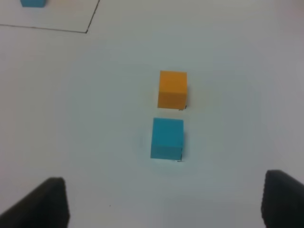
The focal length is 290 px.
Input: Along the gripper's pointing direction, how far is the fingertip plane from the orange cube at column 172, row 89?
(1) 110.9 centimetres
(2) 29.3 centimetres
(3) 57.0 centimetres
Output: 2
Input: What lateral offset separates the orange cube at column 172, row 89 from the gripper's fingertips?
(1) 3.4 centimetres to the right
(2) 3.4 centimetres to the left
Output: 1
